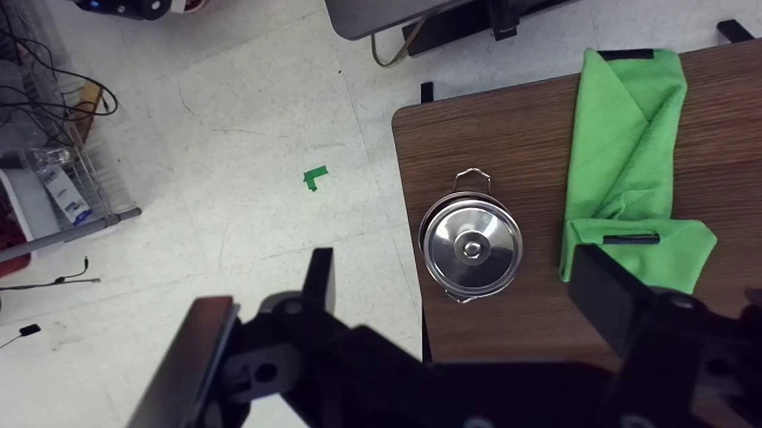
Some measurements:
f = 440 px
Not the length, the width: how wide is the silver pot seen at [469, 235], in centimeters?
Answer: 10.2 cm
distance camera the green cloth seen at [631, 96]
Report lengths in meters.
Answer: 0.409 m
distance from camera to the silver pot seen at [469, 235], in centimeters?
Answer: 45.4 cm
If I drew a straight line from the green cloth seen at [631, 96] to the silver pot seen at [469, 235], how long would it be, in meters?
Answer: 0.200 m
